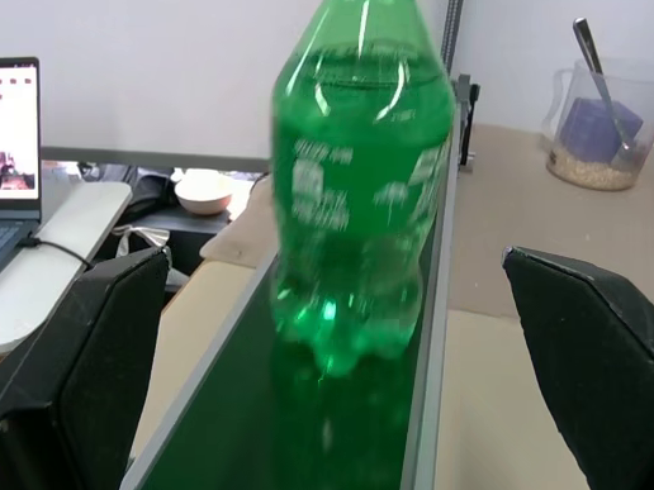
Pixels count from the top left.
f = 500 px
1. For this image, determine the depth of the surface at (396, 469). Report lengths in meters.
0.159
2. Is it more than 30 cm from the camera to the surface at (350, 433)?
No
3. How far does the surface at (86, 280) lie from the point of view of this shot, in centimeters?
7.7
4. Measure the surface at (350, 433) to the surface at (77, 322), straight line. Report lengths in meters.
0.124
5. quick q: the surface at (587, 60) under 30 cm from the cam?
No
